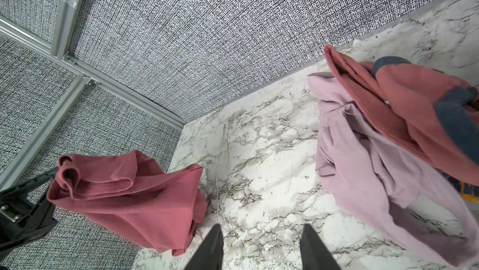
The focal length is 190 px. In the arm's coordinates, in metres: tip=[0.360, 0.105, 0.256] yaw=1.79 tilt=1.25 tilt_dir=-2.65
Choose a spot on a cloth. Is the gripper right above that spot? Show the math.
Cloth: at (149, 204)
Spot straight below the gripper: (380, 268)
Offset right in the image ≈ -0.297 m
Offset up in the image ≈ 0.094 m
Image right, in the arm's axes = (cos(yaw), sin(yaw)) = (cos(1.79), sin(1.79)) = (-0.217, 0.976)
Image up, in the arm's axes = (-sin(yaw), cos(yaw)) = (-0.976, -0.217)
Move = offset right · image right + offset up · image up = -0.297 · (-0.217, 0.976) + 0.094 · (-0.976, -0.217) = (-0.027, -0.310) m
Target = tip + move = (0.360, 0.105) + (-0.027, -0.310) = (0.333, -0.205) m
Length of the move = √((-0.027)² + (-0.310)²) = 0.311 m
Lined up (within 0.02 m)? 0.311 ≥ 0.02, so no
